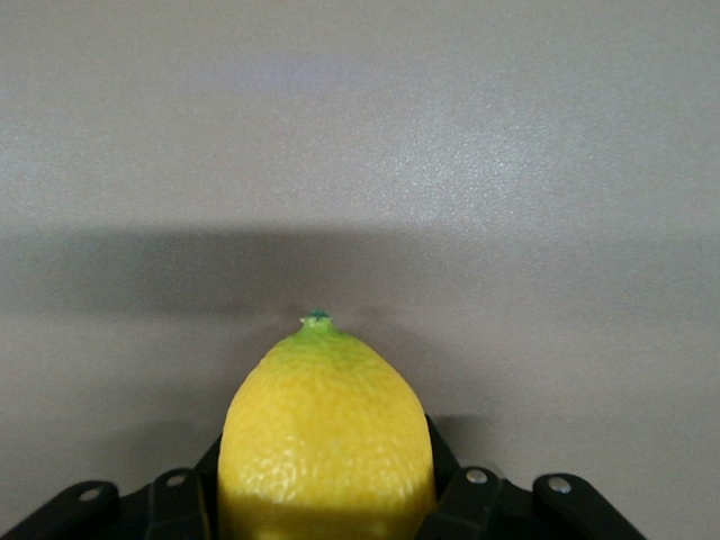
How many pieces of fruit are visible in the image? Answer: One piece of fruit
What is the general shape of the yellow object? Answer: Oval, tapering towards the top
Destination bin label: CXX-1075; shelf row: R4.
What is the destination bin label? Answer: CXX-1075
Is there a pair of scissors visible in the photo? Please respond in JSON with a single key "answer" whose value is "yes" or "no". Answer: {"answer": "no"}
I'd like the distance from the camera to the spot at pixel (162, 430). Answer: Approximately 15.2 centimetres
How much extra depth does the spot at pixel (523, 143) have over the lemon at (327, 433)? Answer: Approximately 3.6 centimetres
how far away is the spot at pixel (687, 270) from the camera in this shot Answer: Approximately 14.5 centimetres
